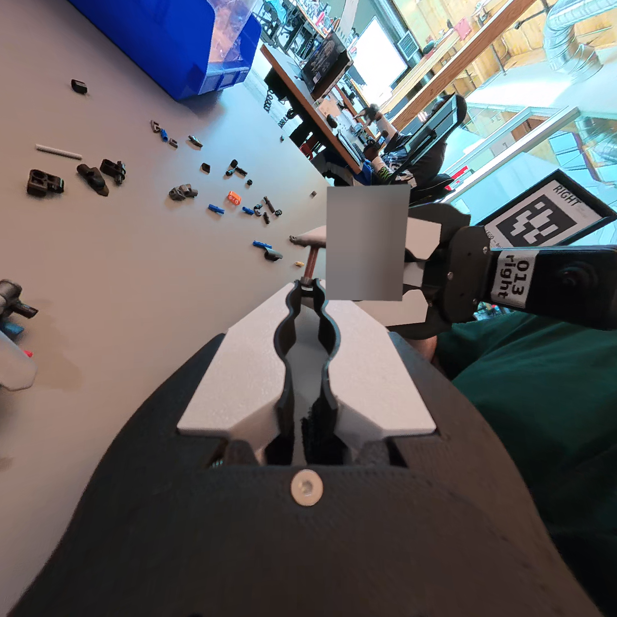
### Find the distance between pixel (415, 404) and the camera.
Roughly 0.07 m.

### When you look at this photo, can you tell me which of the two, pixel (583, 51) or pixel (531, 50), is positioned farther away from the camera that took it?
Pixel (531, 50).

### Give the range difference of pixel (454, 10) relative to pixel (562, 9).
Roughly 1.72 m.

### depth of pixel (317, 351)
Roughly 0.28 m.

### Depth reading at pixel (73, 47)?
Roughly 0.24 m.

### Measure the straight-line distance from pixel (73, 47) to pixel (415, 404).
Roughly 0.40 m.

